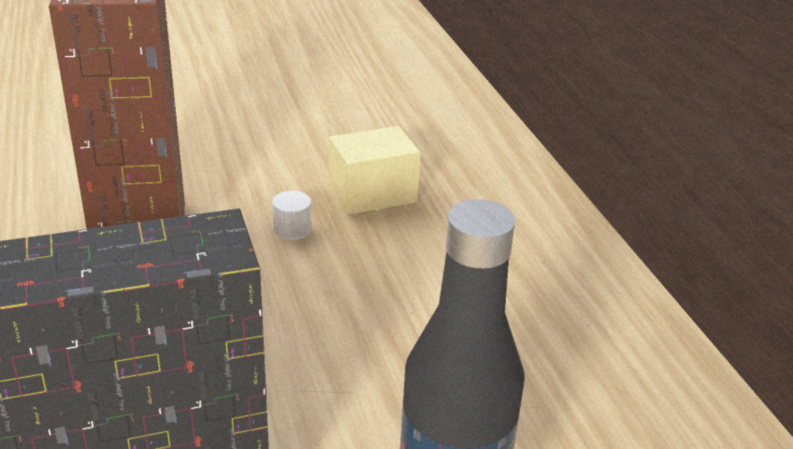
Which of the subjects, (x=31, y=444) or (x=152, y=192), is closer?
(x=31, y=444)

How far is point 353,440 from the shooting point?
62.9cm

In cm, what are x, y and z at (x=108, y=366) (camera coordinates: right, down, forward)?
(-13.9, 6.8, 46.9)

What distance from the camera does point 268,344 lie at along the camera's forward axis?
70.1 centimetres

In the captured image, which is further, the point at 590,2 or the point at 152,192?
the point at 590,2

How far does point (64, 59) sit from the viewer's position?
681mm

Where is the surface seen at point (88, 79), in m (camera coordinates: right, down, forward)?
(-0.220, -0.104, 0.692)

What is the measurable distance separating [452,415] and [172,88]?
1.372 ft

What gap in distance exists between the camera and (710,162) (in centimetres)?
227.6

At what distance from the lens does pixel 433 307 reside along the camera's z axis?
0.744m

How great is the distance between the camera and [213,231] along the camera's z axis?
0.487 metres

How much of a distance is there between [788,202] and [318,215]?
1.605 m

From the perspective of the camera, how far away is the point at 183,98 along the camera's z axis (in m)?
1.007

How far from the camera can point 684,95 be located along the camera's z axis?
8.393ft

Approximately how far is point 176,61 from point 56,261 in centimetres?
65.4

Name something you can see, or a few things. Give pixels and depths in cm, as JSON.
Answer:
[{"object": "cap", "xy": [292, 215], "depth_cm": 79.5}]

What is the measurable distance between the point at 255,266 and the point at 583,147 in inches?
75.79
